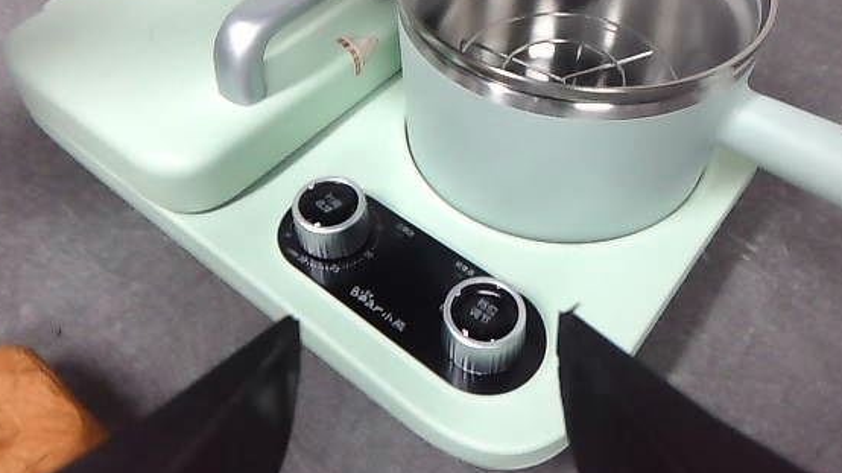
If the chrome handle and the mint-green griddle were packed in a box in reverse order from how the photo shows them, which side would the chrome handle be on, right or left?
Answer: Left.
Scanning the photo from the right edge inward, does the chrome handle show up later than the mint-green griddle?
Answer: No.
